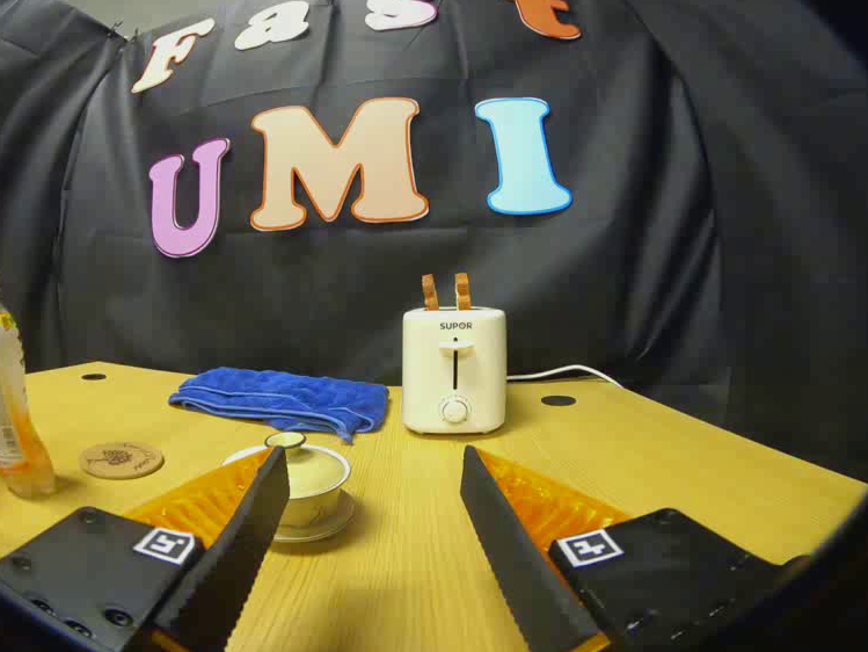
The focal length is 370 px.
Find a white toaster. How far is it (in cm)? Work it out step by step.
Position in the image: (453, 403)
Endpoints: (402, 370), (505, 370)
Size in pixels = 505 - 402 = 103 px
True size ≈ 12.6 cm
Distance = focal length * true size / size in pixels = 370 * 12.6 / 103 = 45.3 cm
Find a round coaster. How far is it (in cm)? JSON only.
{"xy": [118, 461], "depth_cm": 27.4}
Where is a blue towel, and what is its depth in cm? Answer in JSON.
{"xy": [304, 403], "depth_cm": 49.5}
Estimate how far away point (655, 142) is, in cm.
56.3
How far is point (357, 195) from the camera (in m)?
0.74
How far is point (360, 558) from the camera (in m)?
0.18
